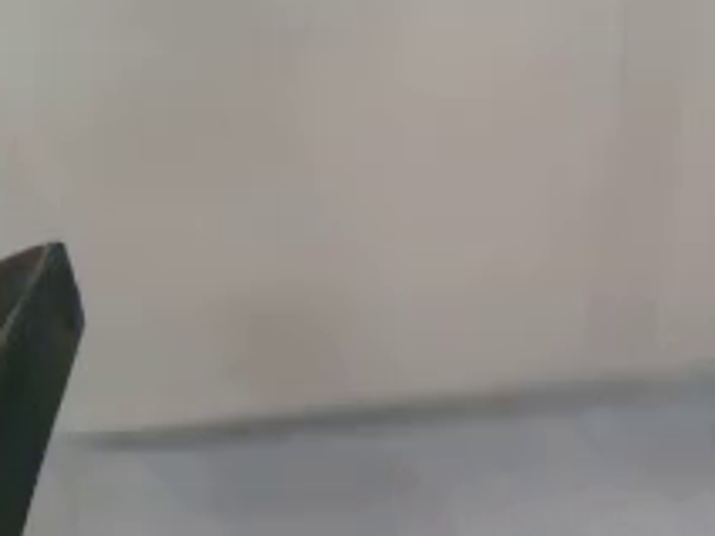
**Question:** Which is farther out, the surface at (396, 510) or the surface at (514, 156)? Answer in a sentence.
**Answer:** It's the surface at (396, 510).

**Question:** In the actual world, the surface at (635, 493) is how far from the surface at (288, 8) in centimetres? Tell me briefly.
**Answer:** Roughly 52.4 cm.

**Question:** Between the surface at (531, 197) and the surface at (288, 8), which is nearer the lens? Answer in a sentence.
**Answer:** The nearer one is the surface at (288, 8).

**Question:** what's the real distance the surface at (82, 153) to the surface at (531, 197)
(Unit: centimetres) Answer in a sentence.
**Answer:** It comes to 26.5 cm.

